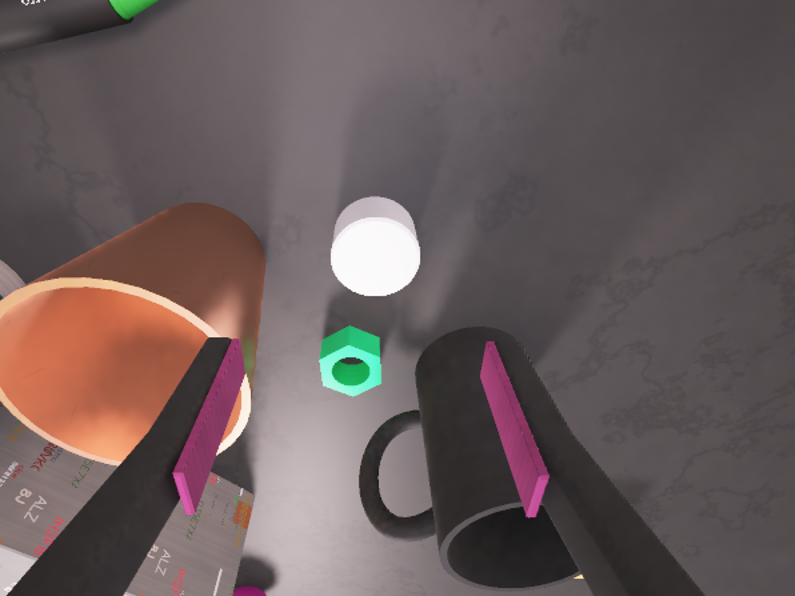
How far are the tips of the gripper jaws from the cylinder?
approx. 7.9cm
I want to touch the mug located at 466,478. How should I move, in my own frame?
4.0cm to the right, 7.8cm down, 2.2cm forward
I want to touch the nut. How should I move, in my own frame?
1.1cm to the left, 9.3cm down, 10.1cm forward
